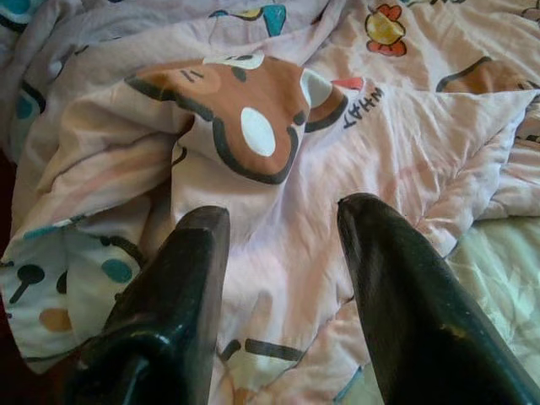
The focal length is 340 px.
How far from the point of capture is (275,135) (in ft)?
0.927

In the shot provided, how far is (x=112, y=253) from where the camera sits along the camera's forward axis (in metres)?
0.290

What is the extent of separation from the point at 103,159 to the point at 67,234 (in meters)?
0.070

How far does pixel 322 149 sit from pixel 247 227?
0.400 feet

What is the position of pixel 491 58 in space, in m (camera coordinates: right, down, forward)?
(0.334, -0.211, 0.492)

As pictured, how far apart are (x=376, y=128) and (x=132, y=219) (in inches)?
10.57

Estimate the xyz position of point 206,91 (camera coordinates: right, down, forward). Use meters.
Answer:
(-0.044, -0.082, 0.252)

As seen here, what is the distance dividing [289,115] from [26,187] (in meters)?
0.271

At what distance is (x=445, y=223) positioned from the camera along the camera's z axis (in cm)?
32.8

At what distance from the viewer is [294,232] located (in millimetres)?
314

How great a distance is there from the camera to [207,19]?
36.2 centimetres

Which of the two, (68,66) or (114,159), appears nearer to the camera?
(114,159)

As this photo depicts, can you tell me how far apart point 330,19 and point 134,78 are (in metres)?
0.361

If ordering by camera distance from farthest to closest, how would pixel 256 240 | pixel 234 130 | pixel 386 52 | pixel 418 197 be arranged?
1. pixel 386 52
2. pixel 418 197
3. pixel 256 240
4. pixel 234 130

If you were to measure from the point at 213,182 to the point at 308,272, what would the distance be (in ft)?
0.376

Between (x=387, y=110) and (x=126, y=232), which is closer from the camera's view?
(x=126, y=232)

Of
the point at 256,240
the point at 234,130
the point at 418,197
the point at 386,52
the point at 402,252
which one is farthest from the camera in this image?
the point at 386,52

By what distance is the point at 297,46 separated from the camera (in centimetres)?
43.2

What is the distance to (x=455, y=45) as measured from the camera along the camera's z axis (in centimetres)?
50.6

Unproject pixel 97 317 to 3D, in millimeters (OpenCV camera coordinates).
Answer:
(-158, 109, 317)

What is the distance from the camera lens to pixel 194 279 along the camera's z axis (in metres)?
0.063

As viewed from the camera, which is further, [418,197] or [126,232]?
[418,197]

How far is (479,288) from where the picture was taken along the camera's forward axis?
1.058 feet
